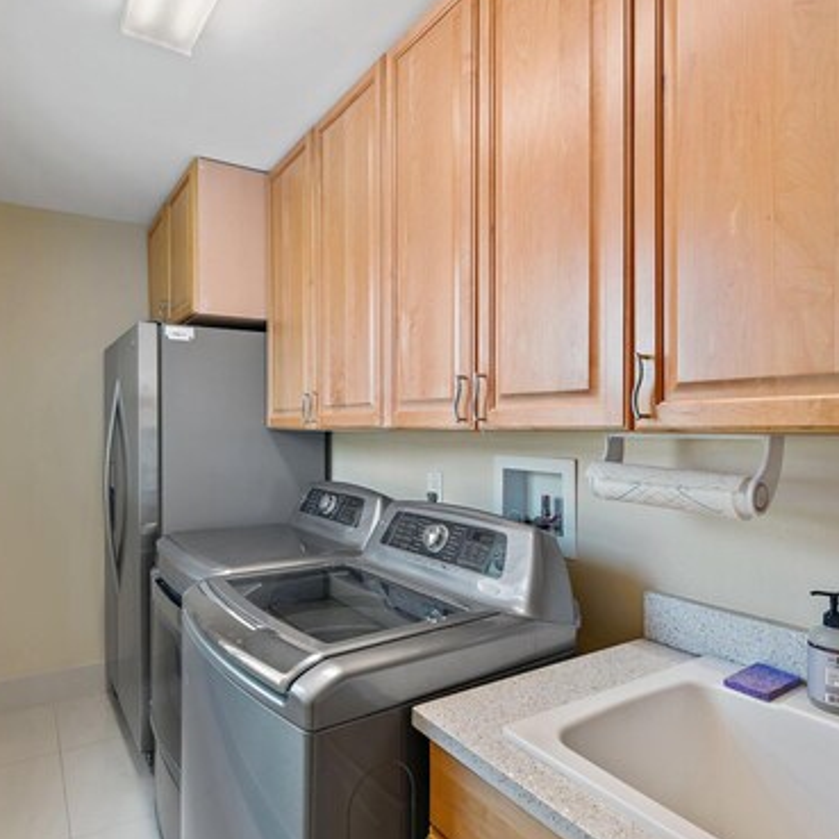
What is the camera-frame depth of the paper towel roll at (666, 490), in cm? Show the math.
Edges: (586, 475), (768, 501)
Real size across the line of sight ≈ 32.3 cm
Size in pixels = √((768 - 586)² + (501 - 475)²) = 184 px
Focal length ≈ 580 px
Depth = focal length × real size / size in pixels = 580 × 32.3 / 184 = 101.8 cm
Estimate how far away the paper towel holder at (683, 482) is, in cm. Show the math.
Edges: (587, 474), (779, 479)
Real size across the line of sight ≈ 31.5 cm
Size in pixels = √((779 - 587)² + (479 - 474)²) = 192 px
Depth = focal length × real size / size in pixels = 580 × 31.5 / 192 = 95.2 cm
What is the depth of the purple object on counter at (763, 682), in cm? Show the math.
Edges: (723, 683), (802, 680)
Real size across the line of sight ≈ 13.8 cm
Size in pixels = √((802 - 723)² + (683 - 680)²) = 79 px
Depth = focal length × real size / size in pixels = 580 × 13.8 / 79 = 101.3 cm
